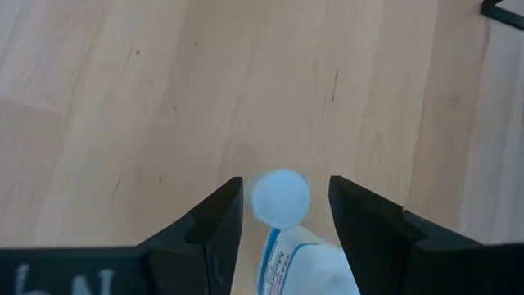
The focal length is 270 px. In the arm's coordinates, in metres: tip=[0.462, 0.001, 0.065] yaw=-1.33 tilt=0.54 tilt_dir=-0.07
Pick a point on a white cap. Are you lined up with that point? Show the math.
White cap: pixel (281, 196)
Spot straight below the gripper: (282, 189)
Error right in the picture ≈ -0.001 m
Error up in the picture ≈ -0.003 m
Picture right, in the arm's axes = (cos(yaw), sin(yaw)) = (cos(-1.33), sin(-1.33)) = (0.238, -0.971)
Picture up, in the arm's axes = (-sin(yaw), cos(yaw)) = (0.971, 0.238)
Move = error right × picture right + error up × picture up = -0.001 × (0.238, -0.971) + (-0.003) × (0.971, 0.238) = (-0.003, 0.000) m
Goal = tip + move = (0.462, 0.001) + (-0.003, 0.000) = (0.459, 0.001) m
Distance to move = √((-0.003)² + 0.000²) = 0.003 m
Lined up (within 0.02 m)? 0.003 < 0.02, so yes
